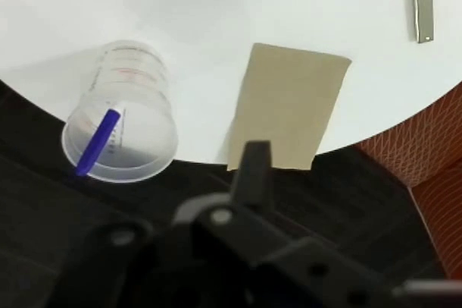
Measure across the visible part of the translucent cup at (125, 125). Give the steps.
Actual span ≈ 12.4 cm
Edges: (100, 179), (159, 57)
Span in pixels = √((159 - 100)² + (179 - 57)²) = 136 px
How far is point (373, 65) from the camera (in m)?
0.622
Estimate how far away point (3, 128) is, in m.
1.433
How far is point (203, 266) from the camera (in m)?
0.112
